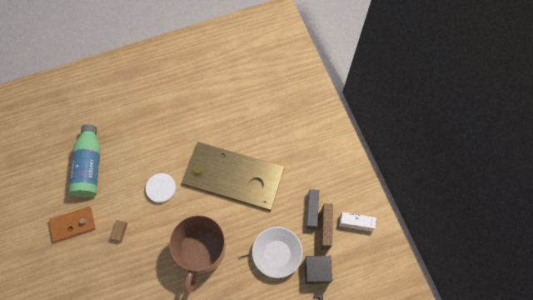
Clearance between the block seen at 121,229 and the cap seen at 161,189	6 cm
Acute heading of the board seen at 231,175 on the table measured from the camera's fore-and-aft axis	73 deg
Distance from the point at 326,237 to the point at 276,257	10 cm
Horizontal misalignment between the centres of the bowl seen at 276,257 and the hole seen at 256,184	14 cm
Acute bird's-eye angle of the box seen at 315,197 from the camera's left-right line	85 deg
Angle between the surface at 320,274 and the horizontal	0 deg
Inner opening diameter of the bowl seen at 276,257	9 cm
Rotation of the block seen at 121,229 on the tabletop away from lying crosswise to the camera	78 deg
